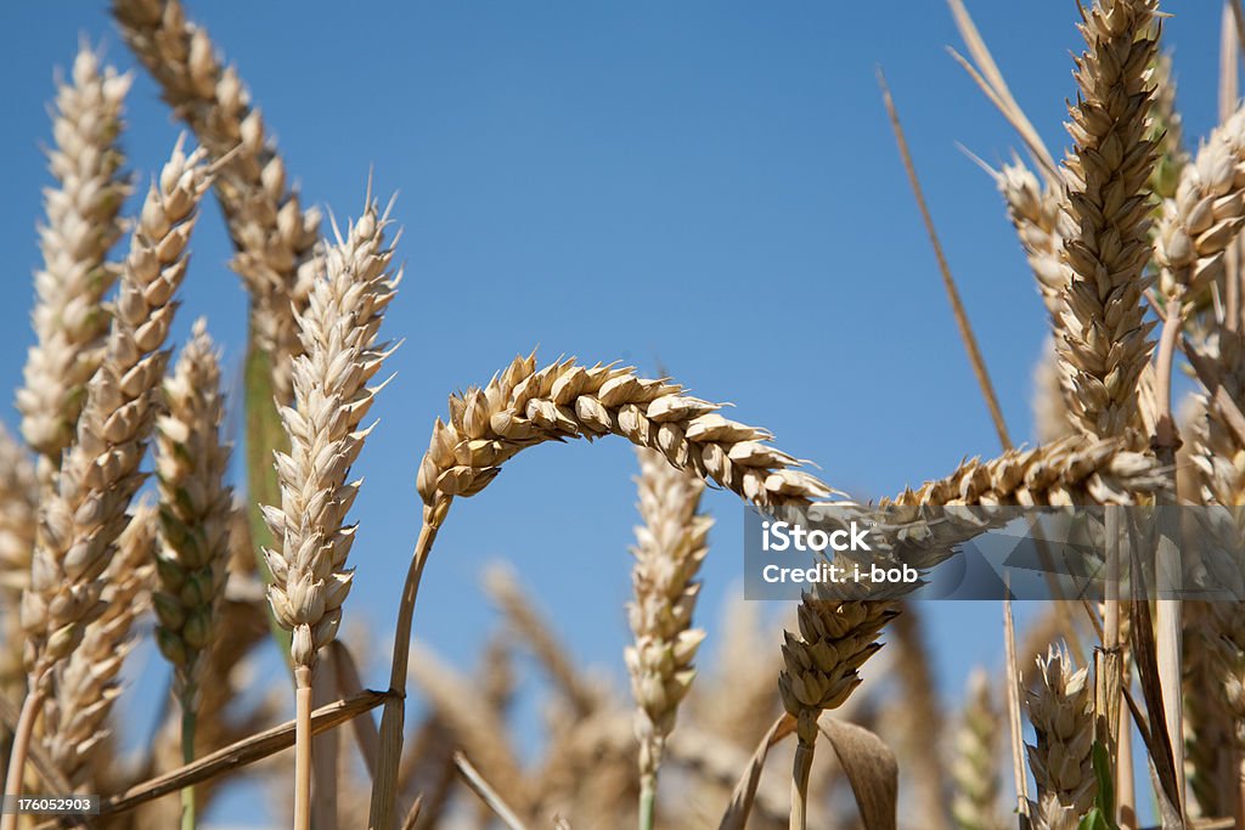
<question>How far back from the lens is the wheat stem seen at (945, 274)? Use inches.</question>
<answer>The camera is 13.1 in from the wheat stem seen at (945, 274).</answer>
